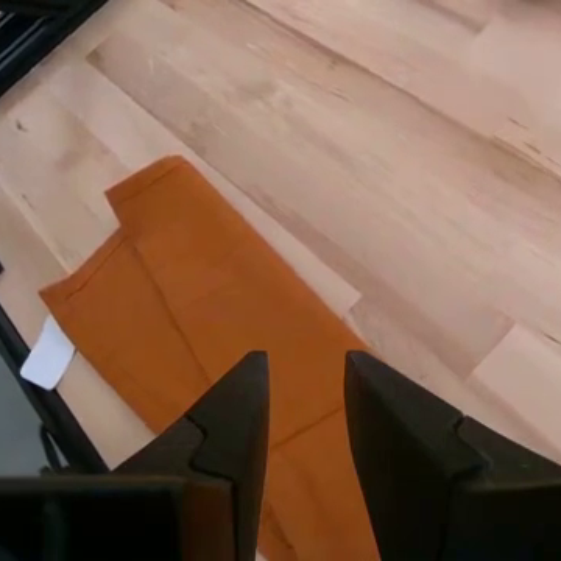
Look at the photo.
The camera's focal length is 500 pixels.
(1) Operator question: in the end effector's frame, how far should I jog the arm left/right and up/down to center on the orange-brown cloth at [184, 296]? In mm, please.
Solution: To line the gripper up with the orange-brown cloth at [184, 296] in its own frame, it should move 69mm to the left and 77mm down.
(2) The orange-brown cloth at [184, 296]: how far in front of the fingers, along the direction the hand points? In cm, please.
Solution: The approach-axis offset between the TCP and the orange-brown cloth at [184, 296] is 23.3cm.
